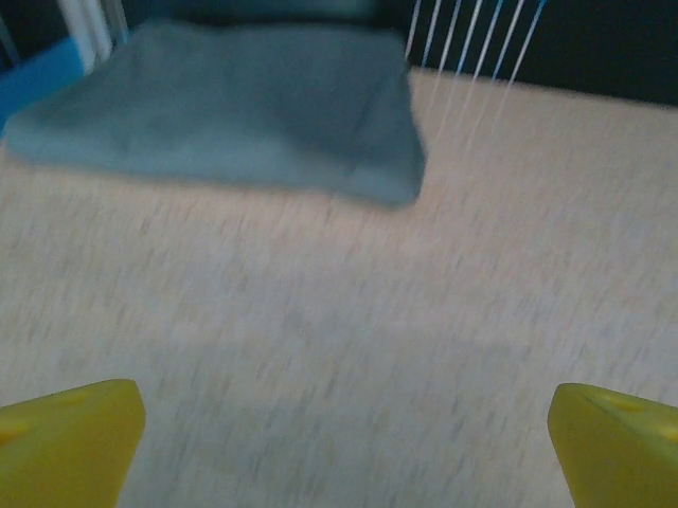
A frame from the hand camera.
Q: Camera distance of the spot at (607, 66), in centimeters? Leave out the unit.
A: 40.0
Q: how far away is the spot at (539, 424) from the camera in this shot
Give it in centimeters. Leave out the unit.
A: 16.8
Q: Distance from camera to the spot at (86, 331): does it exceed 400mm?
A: No
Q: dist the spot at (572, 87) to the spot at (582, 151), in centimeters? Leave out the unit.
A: 12.8
